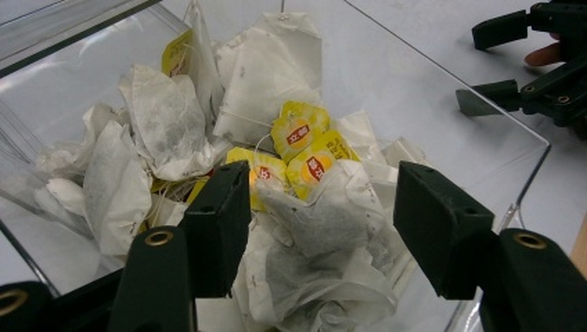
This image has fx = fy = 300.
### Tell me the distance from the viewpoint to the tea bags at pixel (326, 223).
~112 mm

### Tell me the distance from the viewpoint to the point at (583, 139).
~243 mm

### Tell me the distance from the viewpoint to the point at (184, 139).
~133 mm

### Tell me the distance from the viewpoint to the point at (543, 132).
~243 mm

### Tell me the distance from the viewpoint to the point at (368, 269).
~110 mm

